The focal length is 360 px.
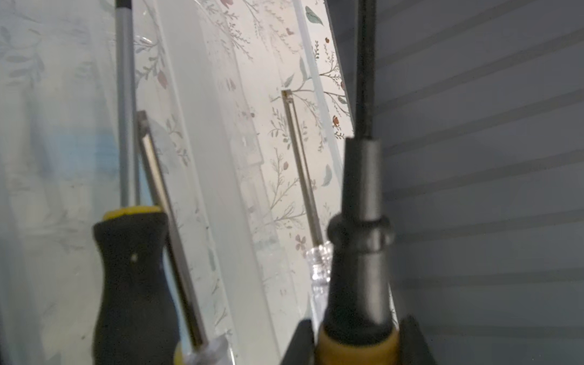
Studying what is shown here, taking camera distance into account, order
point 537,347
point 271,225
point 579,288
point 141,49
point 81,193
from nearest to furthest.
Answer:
point 81,193
point 141,49
point 271,225
point 579,288
point 537,347

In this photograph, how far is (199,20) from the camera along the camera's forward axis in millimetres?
291

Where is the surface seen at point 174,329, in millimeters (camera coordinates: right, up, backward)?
(-29, -35, -108)

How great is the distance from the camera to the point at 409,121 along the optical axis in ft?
1.503

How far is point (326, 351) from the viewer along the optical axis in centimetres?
8.3

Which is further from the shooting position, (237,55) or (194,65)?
(237,55)

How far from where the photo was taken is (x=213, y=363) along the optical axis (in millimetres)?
121

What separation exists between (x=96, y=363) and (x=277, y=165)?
0.237 meters

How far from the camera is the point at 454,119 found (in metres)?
0.418

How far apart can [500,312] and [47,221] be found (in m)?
0.441

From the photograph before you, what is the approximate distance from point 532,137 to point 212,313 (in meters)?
0.354

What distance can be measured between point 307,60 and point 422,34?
0.164m

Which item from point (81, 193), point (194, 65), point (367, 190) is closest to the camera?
point (367, 190)

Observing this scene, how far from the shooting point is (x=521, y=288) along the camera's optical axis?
0.397 meters

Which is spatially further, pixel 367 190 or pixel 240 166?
pixel 240 166

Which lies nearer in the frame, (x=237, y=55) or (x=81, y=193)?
(x=81, y=193)

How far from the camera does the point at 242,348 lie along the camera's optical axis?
27.5 cm

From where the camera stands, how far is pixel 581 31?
0.316 metres

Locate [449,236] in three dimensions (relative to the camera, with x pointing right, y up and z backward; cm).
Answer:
(20.2, -6.4, -44.4)

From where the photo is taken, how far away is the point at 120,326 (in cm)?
10.2

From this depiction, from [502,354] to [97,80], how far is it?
48.0cm

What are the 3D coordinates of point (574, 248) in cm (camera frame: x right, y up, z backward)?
(30.2, -6.7, -35.4)

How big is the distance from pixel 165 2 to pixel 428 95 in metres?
0.313
